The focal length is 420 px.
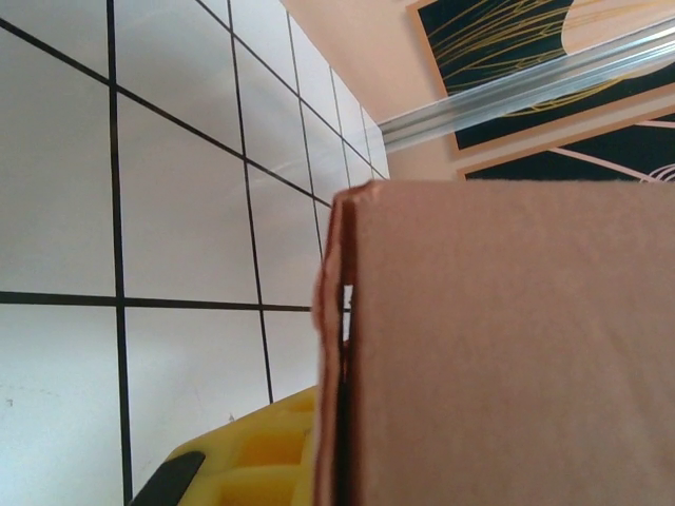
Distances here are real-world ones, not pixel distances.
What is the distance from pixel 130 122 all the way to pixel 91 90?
2.0cm

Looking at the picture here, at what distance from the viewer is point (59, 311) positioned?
146 mm

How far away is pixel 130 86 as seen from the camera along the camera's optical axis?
19.9 centimetres

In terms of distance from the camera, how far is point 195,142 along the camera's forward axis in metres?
0.236

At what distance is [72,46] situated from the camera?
6.86 inches

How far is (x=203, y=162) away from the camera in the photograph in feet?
0.780

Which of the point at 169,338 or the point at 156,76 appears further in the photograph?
the point at 156,76

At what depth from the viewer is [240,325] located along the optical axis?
0.776 ft

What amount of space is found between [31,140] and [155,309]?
3.16 inches

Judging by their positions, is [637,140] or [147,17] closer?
[147,17]

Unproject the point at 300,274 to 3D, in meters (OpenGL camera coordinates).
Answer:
(-0.027, -0.015, -0.316)

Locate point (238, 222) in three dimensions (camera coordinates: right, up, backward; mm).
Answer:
(-60, 20, -258)

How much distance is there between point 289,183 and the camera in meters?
0.332

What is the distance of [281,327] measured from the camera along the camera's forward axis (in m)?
0.275

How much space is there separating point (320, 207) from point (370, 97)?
31.0cm

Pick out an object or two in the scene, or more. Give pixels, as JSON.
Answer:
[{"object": "card", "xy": [506, 348]}]

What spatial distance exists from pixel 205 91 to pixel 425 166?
51.3 centimetres

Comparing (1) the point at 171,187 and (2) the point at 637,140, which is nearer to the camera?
(1) the point at 171,187
